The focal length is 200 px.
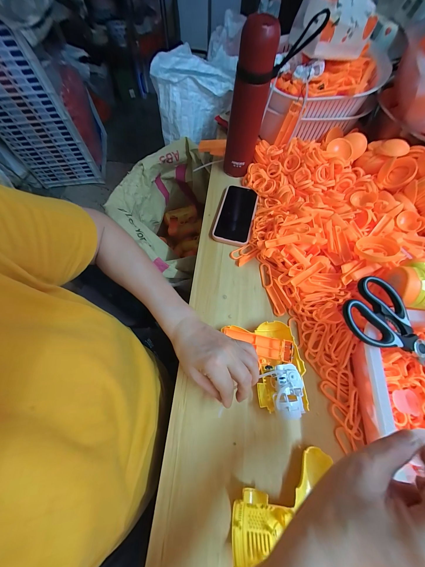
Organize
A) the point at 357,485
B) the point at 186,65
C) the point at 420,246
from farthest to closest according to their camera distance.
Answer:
1. the point at 186,65
2. the point at 420,246
3. the point at 357,485

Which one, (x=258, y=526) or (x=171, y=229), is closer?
(x=258, y=526)

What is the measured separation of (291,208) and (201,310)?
288 millimetres

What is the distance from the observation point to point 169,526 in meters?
0.26

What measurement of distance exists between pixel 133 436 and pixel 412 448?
29.5cm

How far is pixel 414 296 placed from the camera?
0.27 meters

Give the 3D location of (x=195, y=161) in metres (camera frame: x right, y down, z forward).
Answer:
(-0.055, -0.397, 0.645)

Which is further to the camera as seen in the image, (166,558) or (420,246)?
(420,246)

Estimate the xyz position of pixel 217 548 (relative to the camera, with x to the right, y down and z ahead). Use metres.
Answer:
(0.006, 0.326, 0.244)

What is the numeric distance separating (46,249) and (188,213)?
665 mm

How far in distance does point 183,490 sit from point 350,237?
0.47m

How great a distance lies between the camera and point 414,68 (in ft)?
1.31

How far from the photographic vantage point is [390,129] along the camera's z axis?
46.4cm

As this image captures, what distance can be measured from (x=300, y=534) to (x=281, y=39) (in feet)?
2.71

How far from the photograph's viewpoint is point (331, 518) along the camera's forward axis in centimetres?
15.5

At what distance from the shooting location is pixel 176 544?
249mm

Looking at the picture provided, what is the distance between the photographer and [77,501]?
164 mm

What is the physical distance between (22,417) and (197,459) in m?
0.24

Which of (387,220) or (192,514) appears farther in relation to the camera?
(387,220)

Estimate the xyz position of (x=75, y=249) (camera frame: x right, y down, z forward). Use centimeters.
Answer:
(-17.5, -4.4, 25.5)

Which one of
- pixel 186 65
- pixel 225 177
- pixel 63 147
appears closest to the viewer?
pixel 225 177

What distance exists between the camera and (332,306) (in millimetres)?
340

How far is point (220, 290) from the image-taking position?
1.272ft
